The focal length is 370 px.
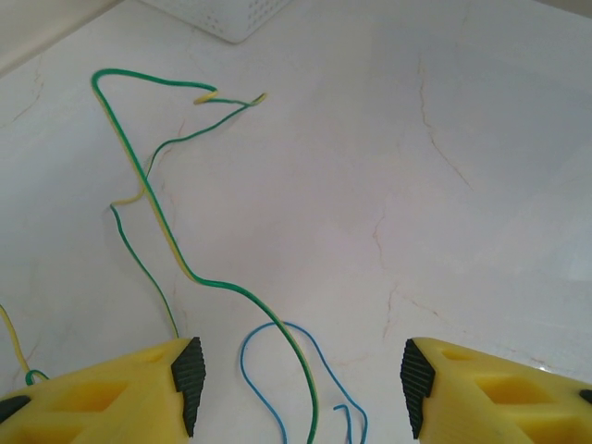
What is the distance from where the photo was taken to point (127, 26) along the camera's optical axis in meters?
0.443

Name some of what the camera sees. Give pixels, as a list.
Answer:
- long green wire (157, 208)
- blue wire (295, 326)

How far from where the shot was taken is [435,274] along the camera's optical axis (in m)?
0.287

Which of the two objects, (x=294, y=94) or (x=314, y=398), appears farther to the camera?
(x=294, y=94)

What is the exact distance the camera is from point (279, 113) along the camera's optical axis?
1.217 feet

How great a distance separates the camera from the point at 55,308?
0.276 m

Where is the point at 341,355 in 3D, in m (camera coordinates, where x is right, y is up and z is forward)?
(0.032, -0.096, 0.258)

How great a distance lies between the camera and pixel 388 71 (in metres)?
0.399

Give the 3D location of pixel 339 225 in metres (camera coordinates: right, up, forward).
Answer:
(0.037, -0.003, 0.309)

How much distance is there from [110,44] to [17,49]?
0.360 feet

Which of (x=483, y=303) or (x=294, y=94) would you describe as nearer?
(x=483, y=303)

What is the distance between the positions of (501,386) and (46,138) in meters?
0.424

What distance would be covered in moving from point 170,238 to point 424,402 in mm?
263

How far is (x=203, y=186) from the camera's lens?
329 millimetres

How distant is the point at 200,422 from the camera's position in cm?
23.9

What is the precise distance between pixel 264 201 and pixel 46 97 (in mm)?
274

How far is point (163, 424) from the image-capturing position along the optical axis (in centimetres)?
7.0
